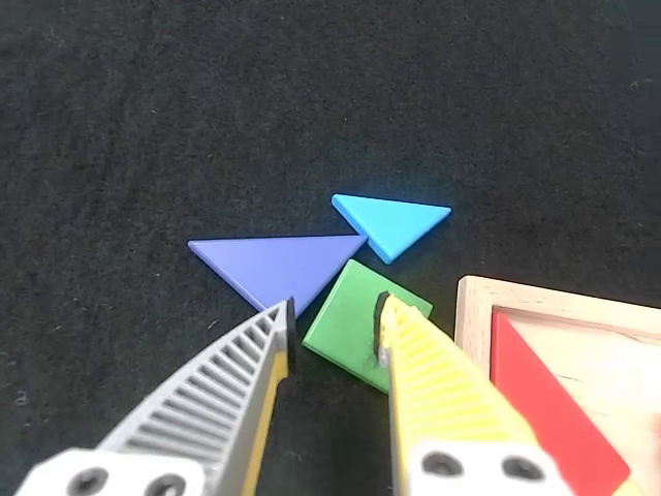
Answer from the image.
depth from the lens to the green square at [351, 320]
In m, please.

0.166

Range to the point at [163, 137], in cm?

19.6

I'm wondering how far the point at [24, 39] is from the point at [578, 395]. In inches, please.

10.5

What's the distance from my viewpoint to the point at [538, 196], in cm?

20.1

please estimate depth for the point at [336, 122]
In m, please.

0.206

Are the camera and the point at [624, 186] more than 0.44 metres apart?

no

